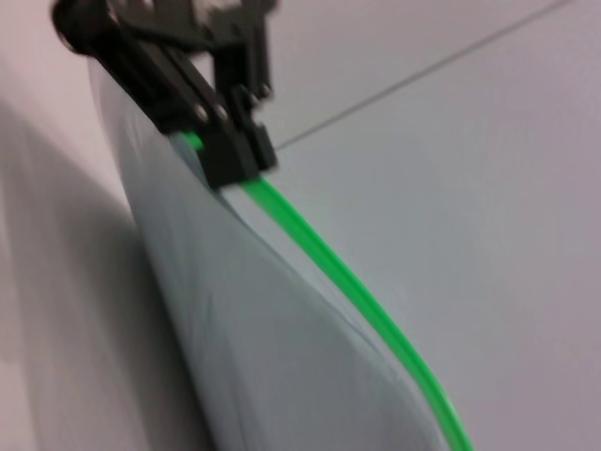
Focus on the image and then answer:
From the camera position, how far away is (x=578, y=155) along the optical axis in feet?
1.444

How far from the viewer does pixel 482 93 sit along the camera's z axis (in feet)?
1.558

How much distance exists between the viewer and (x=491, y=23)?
0.496 meters

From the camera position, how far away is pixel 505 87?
47.3cm

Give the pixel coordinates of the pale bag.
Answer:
[271, 358]

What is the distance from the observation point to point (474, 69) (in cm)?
48.4

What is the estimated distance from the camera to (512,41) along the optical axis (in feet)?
1.599

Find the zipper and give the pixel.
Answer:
[347, 282]

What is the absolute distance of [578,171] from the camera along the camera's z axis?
0.435 m
